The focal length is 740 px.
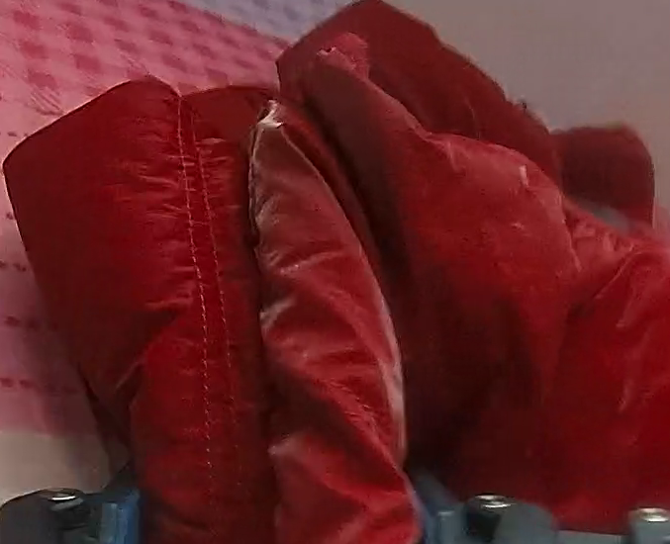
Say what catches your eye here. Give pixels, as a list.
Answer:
- red padded jacket (488, 268)

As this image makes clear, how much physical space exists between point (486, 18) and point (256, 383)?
52.9 cm

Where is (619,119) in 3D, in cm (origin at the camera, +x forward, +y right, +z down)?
(70.5, 29.2, -15.6)

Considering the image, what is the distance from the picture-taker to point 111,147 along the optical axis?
166 millimetres

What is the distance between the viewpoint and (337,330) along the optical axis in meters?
0.15

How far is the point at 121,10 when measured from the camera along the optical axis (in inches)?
15.14

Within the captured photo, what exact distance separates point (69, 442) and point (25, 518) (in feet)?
0.27

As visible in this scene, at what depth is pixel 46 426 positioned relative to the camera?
0.552 feet

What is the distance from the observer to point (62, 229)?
0.532 feet

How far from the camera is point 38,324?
190 mm

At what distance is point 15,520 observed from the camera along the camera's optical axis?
0.09m

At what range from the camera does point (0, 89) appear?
10.26 inches

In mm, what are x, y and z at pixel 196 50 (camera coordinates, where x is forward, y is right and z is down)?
(400, -77, -126)
